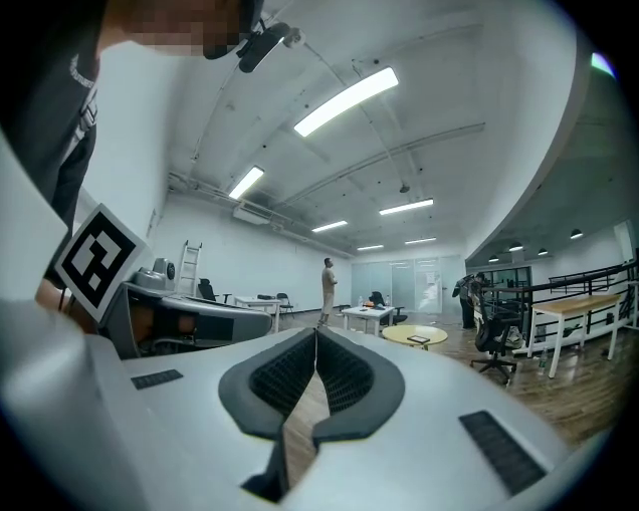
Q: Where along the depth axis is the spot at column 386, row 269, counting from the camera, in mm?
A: ~6759 millimetres
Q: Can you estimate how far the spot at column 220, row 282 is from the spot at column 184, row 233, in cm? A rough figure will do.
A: ~159 centimetres
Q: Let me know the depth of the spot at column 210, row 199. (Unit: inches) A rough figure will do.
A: ~139 inches
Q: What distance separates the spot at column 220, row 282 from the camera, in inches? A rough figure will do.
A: ~142 inches
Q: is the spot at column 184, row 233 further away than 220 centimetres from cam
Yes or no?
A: yes
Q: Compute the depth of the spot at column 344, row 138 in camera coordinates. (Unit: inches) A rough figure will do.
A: ~85 inches
